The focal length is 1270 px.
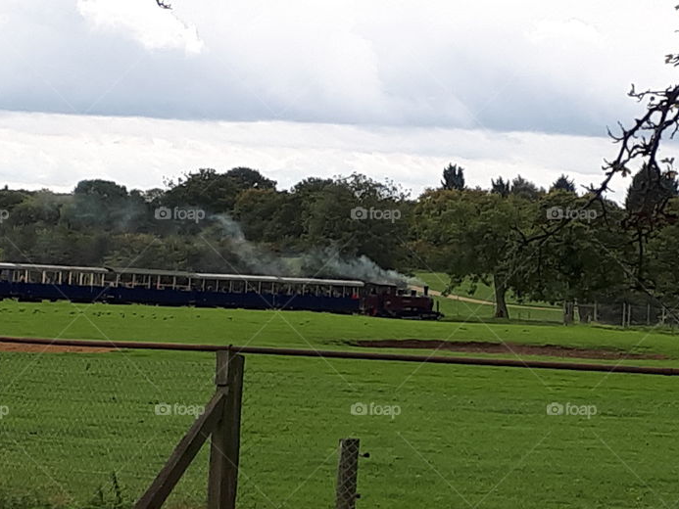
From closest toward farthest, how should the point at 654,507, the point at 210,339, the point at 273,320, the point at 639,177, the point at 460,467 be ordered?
the point at 639,177, the point at 654,507, the point at 460,467, the point at 210,339, the point at 273,320

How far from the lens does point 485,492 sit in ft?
49.6

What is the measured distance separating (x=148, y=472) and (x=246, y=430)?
21.2 feet

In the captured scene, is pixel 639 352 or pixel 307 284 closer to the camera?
pixel 639 352

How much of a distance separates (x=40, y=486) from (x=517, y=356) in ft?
115

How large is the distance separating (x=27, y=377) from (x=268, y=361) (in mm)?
10564

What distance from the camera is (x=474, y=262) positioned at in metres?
63.7

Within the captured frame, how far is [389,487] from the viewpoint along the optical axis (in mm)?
15140

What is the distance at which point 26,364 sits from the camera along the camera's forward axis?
2568cm

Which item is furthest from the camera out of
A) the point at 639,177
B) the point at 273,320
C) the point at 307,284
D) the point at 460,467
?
the point at 307,284

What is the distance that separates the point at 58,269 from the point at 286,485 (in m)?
58.8

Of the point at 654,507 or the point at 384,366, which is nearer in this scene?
the point at 654,507

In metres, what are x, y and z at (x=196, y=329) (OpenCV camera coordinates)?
(-5.56, 2.92, 49.60)

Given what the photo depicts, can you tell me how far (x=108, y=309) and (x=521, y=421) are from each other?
41.2m

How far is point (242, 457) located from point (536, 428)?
7.52m

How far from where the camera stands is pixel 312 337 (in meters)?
49.0

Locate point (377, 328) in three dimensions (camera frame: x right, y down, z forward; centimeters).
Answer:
(175, 339, 5831)

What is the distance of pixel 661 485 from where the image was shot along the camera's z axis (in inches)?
620

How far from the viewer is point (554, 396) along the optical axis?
94.9 ft

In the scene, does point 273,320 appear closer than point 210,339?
No

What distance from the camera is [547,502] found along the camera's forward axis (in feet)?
47.7

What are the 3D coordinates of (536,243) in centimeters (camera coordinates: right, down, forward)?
(108, -6, 698)

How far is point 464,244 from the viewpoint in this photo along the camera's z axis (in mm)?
63999
